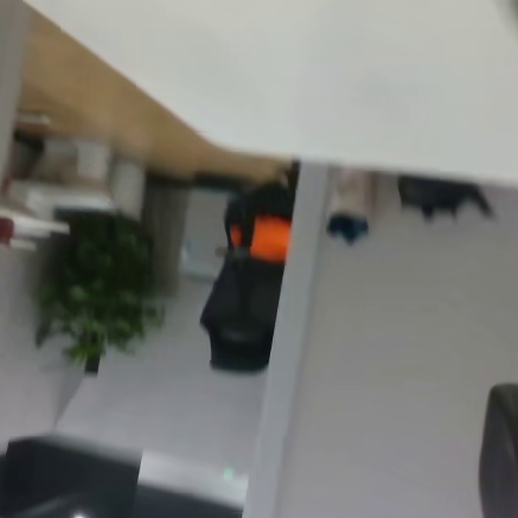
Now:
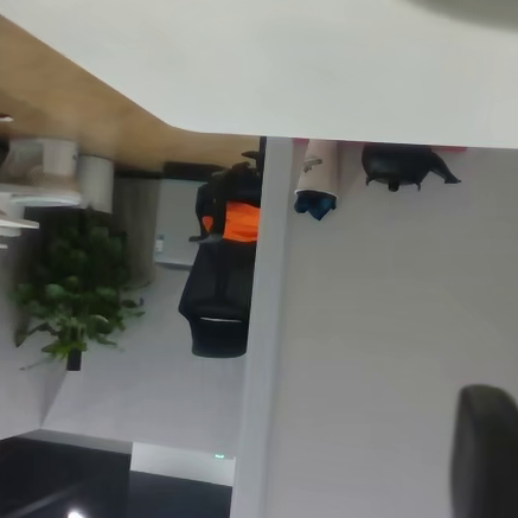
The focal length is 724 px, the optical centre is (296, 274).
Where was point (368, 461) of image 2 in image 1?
[383, 494]
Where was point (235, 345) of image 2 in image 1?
[255, 362]
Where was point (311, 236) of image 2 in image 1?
[341, 260]
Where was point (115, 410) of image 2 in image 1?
[128, 417]
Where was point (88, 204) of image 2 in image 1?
[118, 209]
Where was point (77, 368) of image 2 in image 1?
[95, 372]
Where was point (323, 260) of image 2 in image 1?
[351, 284]
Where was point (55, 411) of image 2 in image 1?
[69, 415]
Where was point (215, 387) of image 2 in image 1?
[229, 401]
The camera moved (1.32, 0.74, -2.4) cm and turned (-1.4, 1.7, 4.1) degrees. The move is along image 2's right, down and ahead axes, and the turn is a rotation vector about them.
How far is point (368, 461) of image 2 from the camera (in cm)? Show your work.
Same point in image 1: (383, 494)
Lens distortion: small
Corrected for the turn = (383, 494) rotated by (1.4, -1.7, -4.1) degrees = (375, 468)
Parallax in x = 375 - 368 = 7 px, too small to triangulate
Estimated depth ≈ 159.3 cm
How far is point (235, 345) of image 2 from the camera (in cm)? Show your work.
Same point in image 1: (255, 362)
Lens distortion: small
Corrected for the turn = (255, 362) rotated by (1.4, -1.7, -4.1) degrees = (239, 348)
Parallax in x = 239 - 235 = 4 px, too small to triangulate
Estimated depth ≈ 422.7 cm
